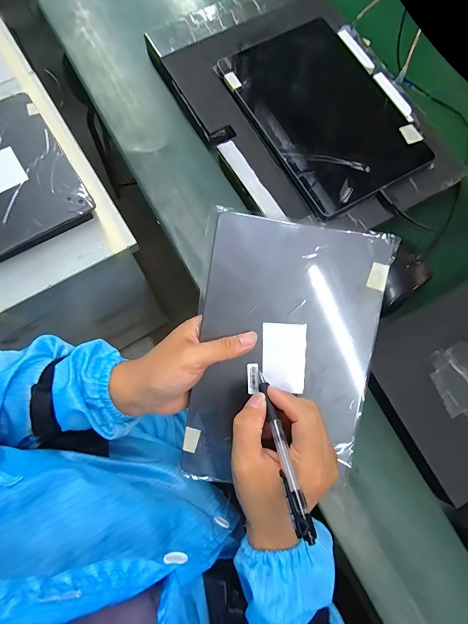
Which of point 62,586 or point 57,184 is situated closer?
point 62,586

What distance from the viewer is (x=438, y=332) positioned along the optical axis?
357 millimetres

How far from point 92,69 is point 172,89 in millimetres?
131

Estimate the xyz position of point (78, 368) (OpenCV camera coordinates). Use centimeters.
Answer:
(-14.5, 5.2, 29.8)

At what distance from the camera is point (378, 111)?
0.398m

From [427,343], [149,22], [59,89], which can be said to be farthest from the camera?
[59,89]

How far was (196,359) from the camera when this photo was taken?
279 millimetres

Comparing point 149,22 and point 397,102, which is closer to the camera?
point 397,102

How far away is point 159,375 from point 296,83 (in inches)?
15.72

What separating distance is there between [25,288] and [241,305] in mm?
371

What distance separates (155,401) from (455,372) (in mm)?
313

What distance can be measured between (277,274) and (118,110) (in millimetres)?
341

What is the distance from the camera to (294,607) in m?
0.246

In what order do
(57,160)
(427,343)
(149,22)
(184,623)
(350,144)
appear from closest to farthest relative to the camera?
(184,623)
(427,343)
(350,144)
(149,22)
(57,160)

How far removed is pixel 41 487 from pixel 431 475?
0.354 metres

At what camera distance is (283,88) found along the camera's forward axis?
408 millimetres

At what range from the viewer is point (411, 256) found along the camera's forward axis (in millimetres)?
367

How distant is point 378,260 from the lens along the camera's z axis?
30.4 cm

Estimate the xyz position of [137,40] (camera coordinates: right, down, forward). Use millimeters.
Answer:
(-134, -379, 448)

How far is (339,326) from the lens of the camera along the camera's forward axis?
1.022ft

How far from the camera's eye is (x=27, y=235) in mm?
467

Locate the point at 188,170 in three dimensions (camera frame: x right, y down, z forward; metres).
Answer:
(-0.059, -0.184, 0.418)

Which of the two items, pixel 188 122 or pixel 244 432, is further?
pixel 188 122
